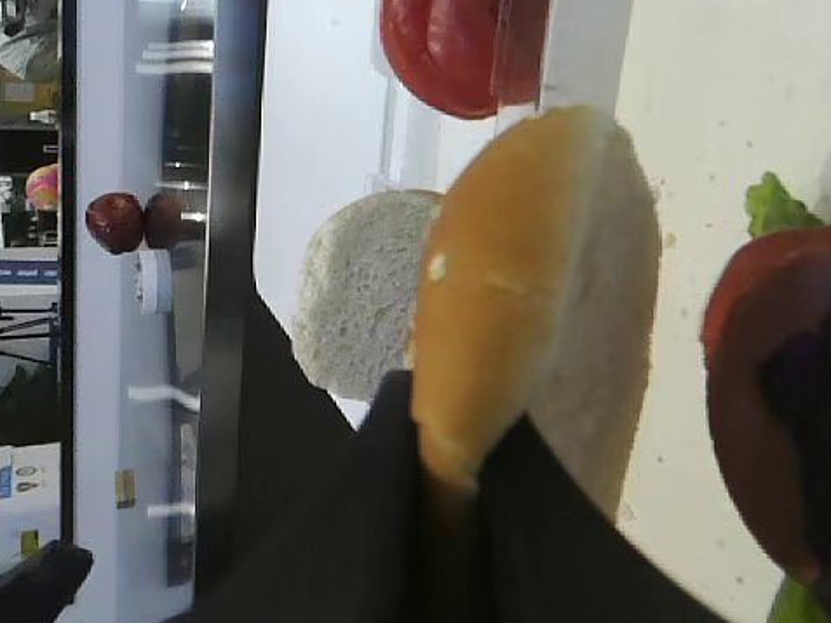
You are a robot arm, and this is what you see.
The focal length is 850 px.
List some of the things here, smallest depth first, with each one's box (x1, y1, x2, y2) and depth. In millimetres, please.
- green lettuce: [746, 172, 824, 238], 192 mm
- dark red apple: [145, 191, 183, 249], 1099 mm
- dark red apple: [85, 193, 145, 254], 1156 mm

